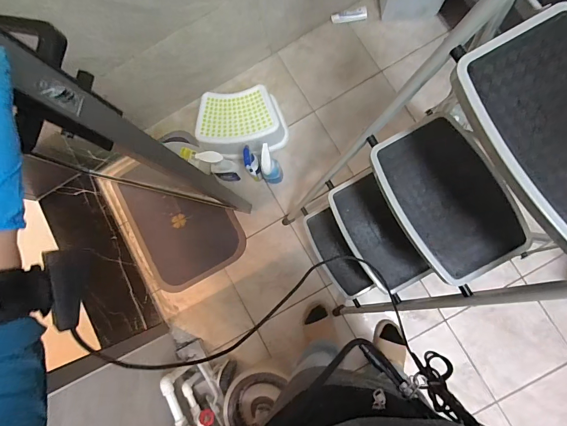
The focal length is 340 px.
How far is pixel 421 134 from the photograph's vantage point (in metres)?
0.637

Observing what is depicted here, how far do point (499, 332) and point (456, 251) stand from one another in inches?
29.83

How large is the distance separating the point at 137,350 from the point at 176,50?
0.967 metres

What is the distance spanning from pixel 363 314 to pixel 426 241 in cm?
65.6

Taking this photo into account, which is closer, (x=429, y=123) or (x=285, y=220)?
(x=429, y=123)

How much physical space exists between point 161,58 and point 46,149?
1.932 feet

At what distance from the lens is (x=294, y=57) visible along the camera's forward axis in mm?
1348

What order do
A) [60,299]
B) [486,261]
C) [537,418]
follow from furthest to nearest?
1. [60,299]
2. [537,418]
3. [486,261]

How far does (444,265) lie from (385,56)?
0.949 metres

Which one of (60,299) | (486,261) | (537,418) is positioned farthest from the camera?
(60,299)

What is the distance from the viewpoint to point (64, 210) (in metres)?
1.443

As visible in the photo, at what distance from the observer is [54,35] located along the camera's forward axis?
1.175 ft

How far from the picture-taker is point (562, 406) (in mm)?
1063

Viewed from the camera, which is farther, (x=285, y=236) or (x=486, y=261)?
(x=285, y=236)

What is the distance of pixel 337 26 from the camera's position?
4.298 ft

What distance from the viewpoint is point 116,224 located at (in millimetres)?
1379

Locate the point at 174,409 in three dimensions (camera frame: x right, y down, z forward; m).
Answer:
(-0.322, 0.581, 1.007)

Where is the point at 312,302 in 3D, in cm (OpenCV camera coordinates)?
(10.4, 32.1, 122.9)

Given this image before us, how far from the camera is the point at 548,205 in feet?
1.293

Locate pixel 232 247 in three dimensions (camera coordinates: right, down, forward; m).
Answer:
(-0.199, 0.135, 1.325)

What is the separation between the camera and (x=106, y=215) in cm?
138.9

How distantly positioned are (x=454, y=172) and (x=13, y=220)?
648 mm
